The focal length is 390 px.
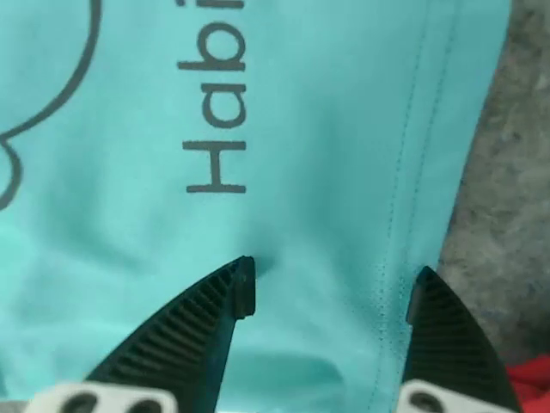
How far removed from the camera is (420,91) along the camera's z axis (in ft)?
0.35

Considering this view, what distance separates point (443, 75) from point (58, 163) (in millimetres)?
116

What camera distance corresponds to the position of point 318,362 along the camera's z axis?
0.470 feet

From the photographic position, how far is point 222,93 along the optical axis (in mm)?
111

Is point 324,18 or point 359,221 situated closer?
point 324,18

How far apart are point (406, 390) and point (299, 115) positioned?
75 millimetres

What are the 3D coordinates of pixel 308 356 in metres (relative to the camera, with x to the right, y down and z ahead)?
(0.009, 0.055, 0.143)

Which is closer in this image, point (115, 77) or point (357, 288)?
point (115, 77)

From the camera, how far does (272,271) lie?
0.431 ft

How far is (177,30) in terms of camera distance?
0.345 feet

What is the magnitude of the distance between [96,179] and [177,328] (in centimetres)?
5.8

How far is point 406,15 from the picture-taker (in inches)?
3.99

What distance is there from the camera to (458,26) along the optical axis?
0.333 feet

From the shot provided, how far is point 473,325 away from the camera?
0.10 m

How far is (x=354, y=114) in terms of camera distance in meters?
0.11

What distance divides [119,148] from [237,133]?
1.45 inches

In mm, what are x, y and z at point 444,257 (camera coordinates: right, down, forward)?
(54, 17, 131)

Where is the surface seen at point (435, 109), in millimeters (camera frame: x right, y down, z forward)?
(43, -27, 110)
